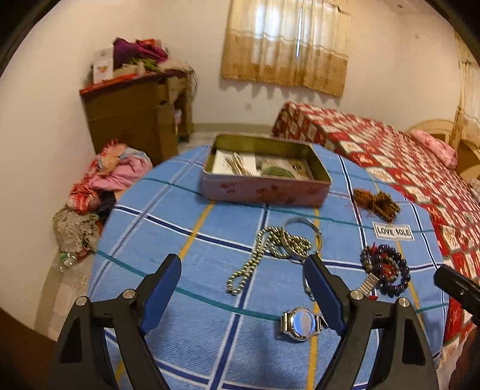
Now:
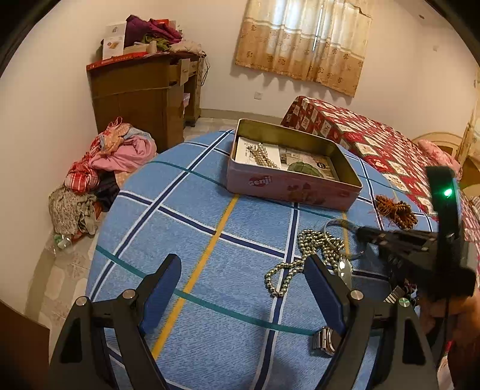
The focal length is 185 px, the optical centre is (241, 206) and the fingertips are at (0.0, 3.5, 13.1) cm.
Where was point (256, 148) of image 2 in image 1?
[232, 158]
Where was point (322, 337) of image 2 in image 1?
[284, 321]
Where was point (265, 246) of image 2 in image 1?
[235, 243]
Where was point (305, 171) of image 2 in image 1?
[278, 174]
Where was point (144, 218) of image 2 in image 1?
[134, 226]
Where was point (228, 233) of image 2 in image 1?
[203, 233]
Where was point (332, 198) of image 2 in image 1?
[302, 196]
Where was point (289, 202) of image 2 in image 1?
[260, 203]
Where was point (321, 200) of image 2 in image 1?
[291, 199]
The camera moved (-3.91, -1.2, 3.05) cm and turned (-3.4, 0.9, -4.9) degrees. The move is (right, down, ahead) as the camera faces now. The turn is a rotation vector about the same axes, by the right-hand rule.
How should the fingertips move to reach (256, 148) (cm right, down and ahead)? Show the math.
Match in image 1: (232, 158)
Lens distortion: small
With the camera's turn undone = (232, 158) rotated by (3.4, -0.9, 4.9) degrees = (234, 145)
Parallax in x = 234 - 256 = -22 px
Pixels from centre = 234 - 241 = -7 px
Depth = (focal length * move right - pixels from centre * move ahead) / parallax = (185 * (-3.91) - (-7) * 3.05) / (-22) = (-723.35 - (-21.35)) / (-22) = -702 / (-22) = 31.9 cm
Right of the camera: about 2.7 cm
Down from the camera: about -10.4 cm
Offset = (right, down, depth) - fingertips = (2.7, -10.4, 31.9) - (0.0, 3.5, 13.1) = (2.7, -13.9, 18.8) cm
Between the fingers? no
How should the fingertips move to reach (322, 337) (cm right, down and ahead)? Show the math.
Match in image 1: (284, 321)
Lens distortion: too large to triangulate
Depth by eye: about 11.3 cm
Right of the camera: about 6.7 cm
Down from the camera: about 10.8 cm
Offset = (right, down, depth) - fingertips = (6.7, 10.8, 11.3) - (0.0, 3.5, 13.1) = (6.7, 7.3, -1.8) cm
Between the fingers? no
